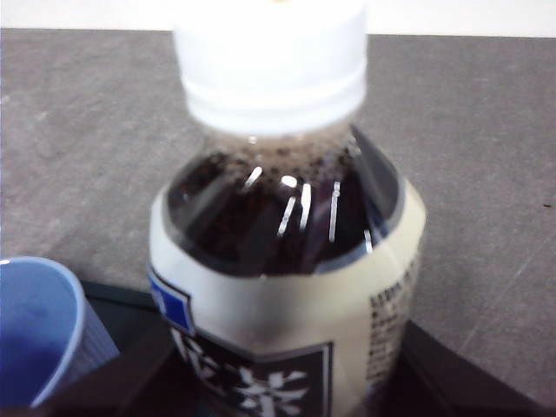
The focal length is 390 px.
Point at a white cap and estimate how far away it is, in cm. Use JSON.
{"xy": [271, 67], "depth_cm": 6.4}
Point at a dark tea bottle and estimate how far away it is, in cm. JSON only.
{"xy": [287, 232], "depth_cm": 7.0}
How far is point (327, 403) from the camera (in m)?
0.080
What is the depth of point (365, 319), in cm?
7.3
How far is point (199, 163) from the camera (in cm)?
7.9
